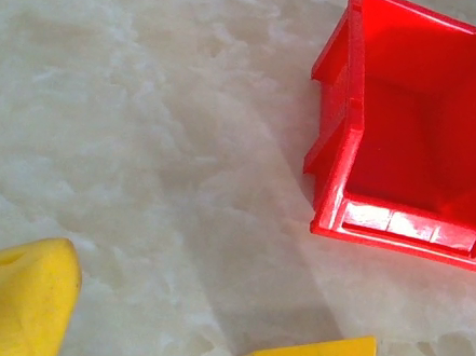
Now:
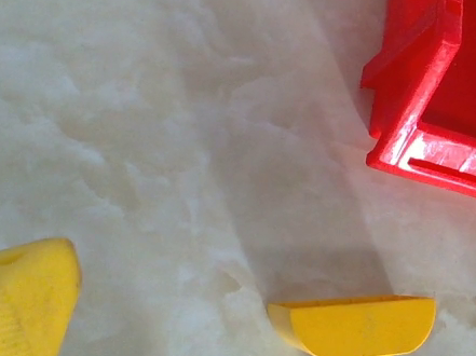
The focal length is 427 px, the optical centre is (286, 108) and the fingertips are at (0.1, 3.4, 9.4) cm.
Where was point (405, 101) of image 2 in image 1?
[331, 177]
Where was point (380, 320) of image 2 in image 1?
out of view
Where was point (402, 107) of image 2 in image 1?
[330, 181]
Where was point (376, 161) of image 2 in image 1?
[316, 227]
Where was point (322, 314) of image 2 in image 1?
[281, 355]
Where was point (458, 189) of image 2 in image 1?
[386, 246]
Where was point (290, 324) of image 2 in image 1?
out of view
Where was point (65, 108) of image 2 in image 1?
[63, 206]
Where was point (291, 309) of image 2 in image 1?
[255, 351]
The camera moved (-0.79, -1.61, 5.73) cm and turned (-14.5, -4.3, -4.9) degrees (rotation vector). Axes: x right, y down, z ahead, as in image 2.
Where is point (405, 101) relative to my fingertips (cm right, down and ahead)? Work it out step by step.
In image 1: (331, 177)
Lens distortion: small
Corrected for the turn = (331, 177) rotated by (14.5, 4.3, 4.9) degrees = (362, 73)
Shift in x = 362 - 405 = -43 px
Pixels from centre = 362 - 286 = 76 px
Depth = (focal length * move right - pixels from centre * move ahead) / shift = (427 * (-0.79) - 76 * 5.73) / (-43) = (-337.33 - 435.48) / (-43) = -772.81 / (-43) = 18.0 cm
Right of the camera = (x - centre x) * depth / focal length = (405 - 286) * 18.0 / 427 = 5.0 cm
Down from the camera = (y - centre y) * depth / focal length = (101 - 108) * 18.0 / 427 = -0.3 cm
From the fingertips = (right, down, depth) - fingertips = (5.0, -0.3, 18.0) - (0.1, 3.4, 9.4) = (4.9, -3.7, 8.6) cm
Between the fingers? no
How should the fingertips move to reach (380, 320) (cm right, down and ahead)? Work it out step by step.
In image 1: out of view, so can't triangulate
Depth ~ 16.4 cm
Right of the camera ~ 3.7 cm
Down from the camera ~ 8.3 cm
From the fingertips = (right, down, depth) - fingertips = (3.7, 8.3, 16.4) - (0.1, 3.4, 9.4) = (3.6, 4.9, 7.0) cm
Between the fingers? no
